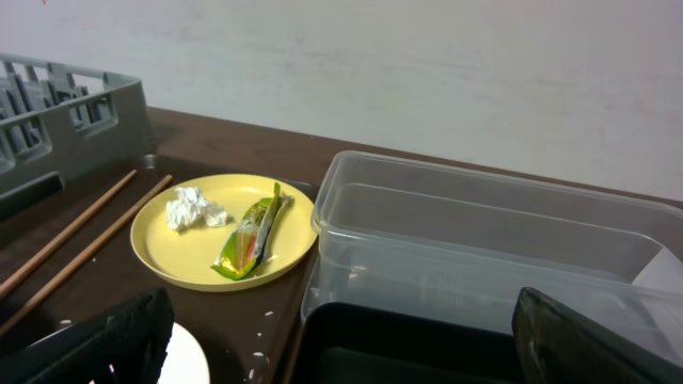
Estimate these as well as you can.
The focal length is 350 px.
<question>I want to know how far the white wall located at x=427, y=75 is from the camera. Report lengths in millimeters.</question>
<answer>537 mm.</answer>
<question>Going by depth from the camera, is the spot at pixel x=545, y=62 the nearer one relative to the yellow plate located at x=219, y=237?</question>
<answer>Nope.</answer>
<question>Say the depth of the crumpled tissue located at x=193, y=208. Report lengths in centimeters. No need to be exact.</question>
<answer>36 cm.</answer>
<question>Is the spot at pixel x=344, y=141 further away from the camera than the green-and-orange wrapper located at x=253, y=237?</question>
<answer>Yep.</answer>
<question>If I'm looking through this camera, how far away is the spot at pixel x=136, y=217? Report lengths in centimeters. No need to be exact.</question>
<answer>37 cm.</answer>
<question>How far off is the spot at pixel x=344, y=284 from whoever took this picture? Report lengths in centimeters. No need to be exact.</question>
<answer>25 cm.</answer>
